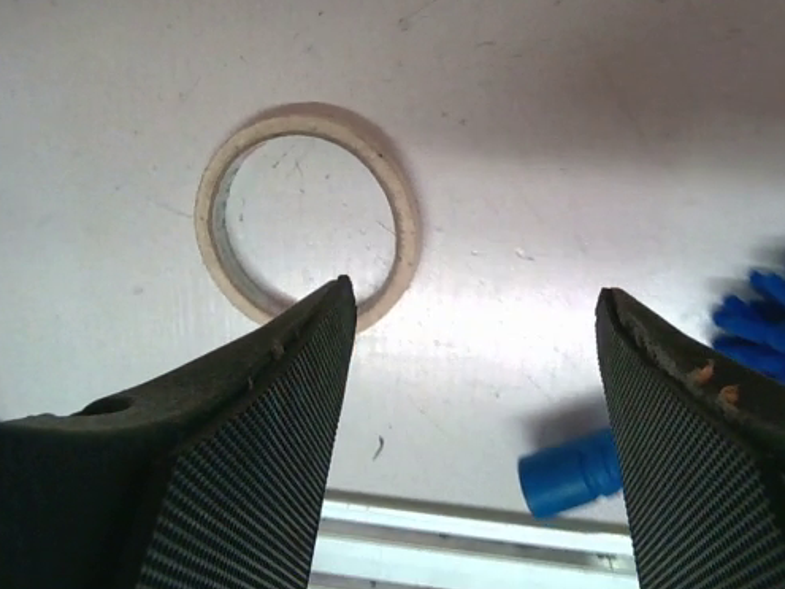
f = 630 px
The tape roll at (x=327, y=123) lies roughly 12.6 centimetres from the fingertips.
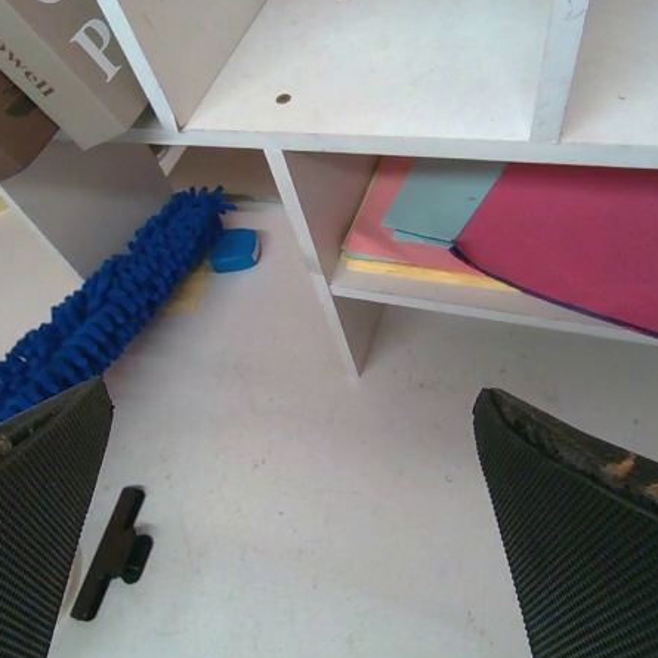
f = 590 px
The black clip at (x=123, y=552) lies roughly 34.8 centimetres from the fingertips.
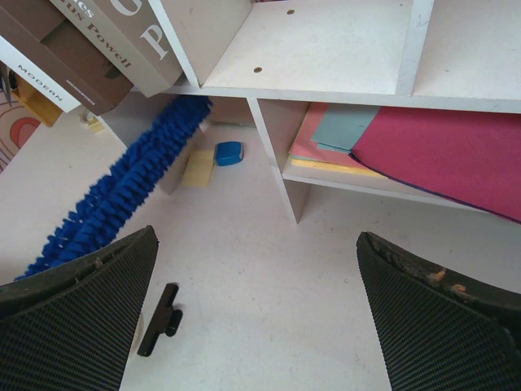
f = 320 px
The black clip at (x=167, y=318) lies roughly 35.2 centimetres from the fingertips.
